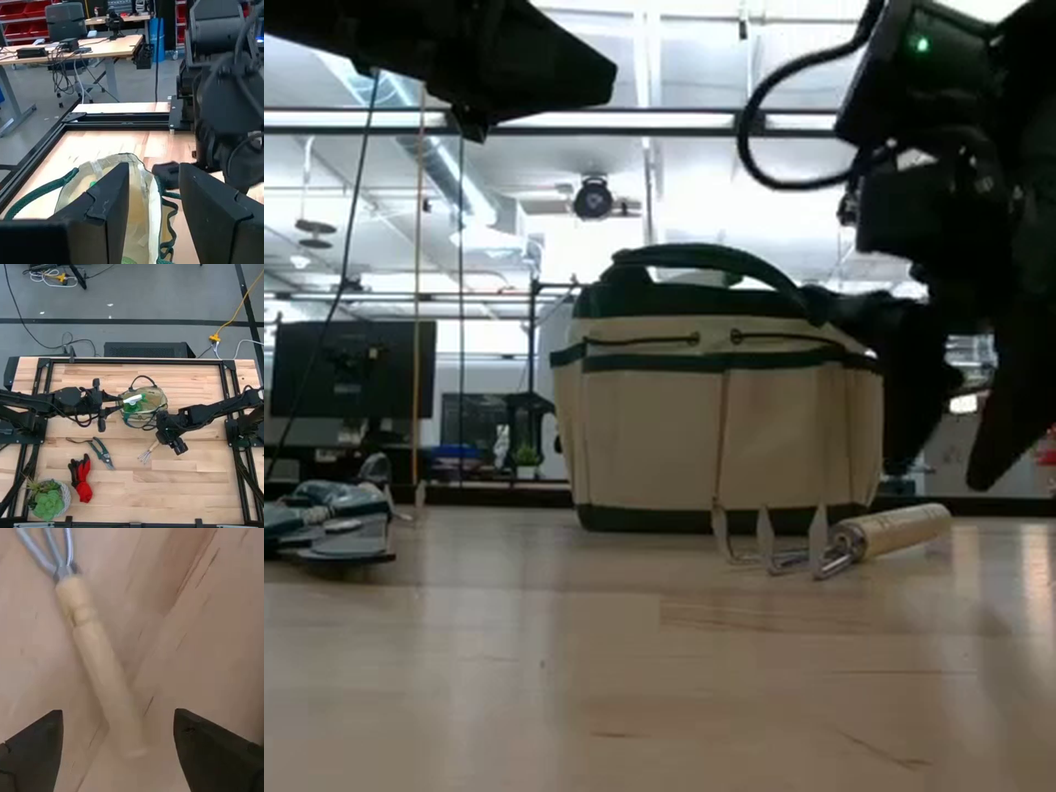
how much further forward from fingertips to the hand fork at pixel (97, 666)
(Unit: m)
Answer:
0.024 m
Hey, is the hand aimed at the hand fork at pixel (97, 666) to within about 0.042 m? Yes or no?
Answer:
Yes
